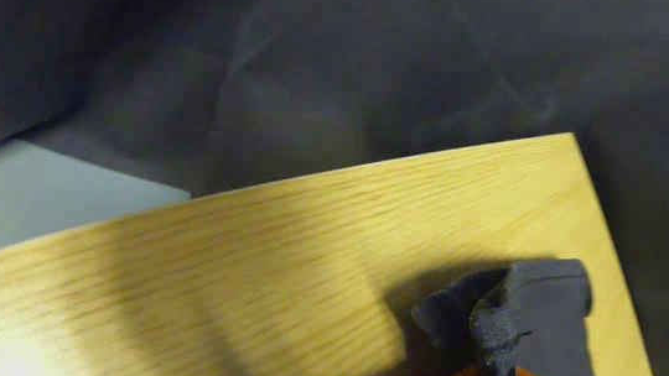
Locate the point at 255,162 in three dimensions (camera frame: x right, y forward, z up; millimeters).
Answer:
(-141, 688, 49)

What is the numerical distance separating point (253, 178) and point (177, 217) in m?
0.584

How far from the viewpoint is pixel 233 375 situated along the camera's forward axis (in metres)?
0.121

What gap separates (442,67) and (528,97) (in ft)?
0.397

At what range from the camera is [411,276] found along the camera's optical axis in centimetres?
18.6

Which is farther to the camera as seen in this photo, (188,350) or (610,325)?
(610,325)

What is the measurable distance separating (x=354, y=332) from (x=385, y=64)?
44.6 centimetres

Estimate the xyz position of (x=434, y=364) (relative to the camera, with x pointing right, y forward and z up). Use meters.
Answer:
(0.042, 0.170, -0.097)

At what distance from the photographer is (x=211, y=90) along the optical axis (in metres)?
0.640

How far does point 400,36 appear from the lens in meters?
0.485

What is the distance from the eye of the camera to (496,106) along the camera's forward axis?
1.557 ft

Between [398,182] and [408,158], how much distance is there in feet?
0.069

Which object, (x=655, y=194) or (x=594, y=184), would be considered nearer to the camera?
(x=655, y=194)

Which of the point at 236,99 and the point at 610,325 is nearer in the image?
the point at 610,325

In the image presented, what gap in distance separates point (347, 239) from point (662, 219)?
0.410m

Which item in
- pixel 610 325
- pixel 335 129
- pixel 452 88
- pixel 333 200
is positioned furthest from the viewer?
pixel 335 129

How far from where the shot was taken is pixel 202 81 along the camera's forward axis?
2.070 ft

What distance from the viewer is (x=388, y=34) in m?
0.489

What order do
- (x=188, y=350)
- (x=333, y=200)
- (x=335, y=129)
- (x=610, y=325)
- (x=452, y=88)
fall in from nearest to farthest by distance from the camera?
1. (x=188, y=350)
2. (x=333, y=200)
3. (x=610, y=325)
4. (x=452, y=88)
5. (x=335, y=129)

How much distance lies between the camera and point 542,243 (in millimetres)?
281

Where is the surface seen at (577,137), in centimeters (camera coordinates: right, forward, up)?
(29.5, 41.8, 7.6)

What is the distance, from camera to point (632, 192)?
14.66 inches

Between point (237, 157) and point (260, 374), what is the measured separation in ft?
1.986
